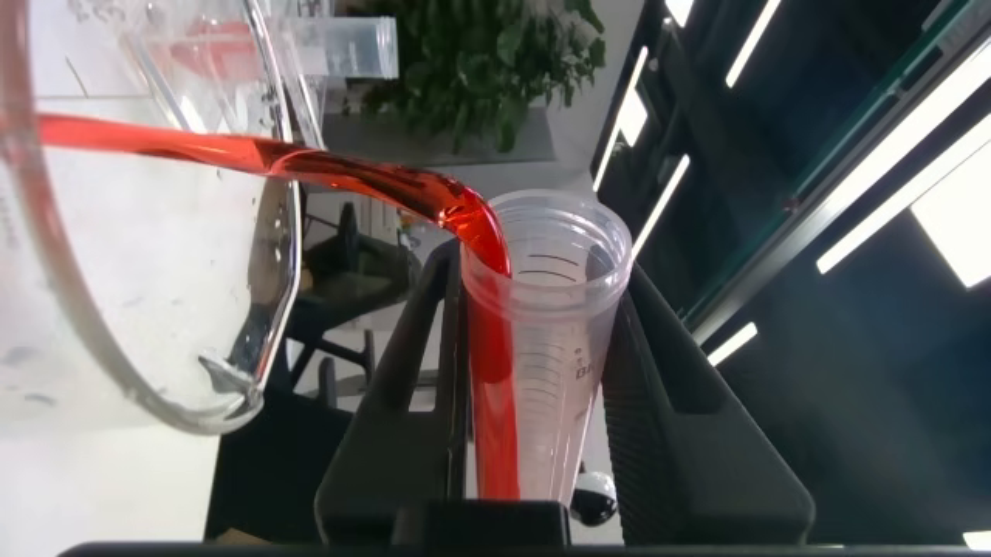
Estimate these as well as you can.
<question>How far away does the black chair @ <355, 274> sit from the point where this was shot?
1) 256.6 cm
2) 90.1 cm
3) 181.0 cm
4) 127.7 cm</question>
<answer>1) 256.6 cm</answer>
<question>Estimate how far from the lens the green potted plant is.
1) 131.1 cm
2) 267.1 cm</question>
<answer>2) 267.1 cm</answer>
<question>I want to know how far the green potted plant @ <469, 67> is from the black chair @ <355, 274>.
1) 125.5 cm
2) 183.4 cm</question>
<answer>1) 125.5 cm</answer>
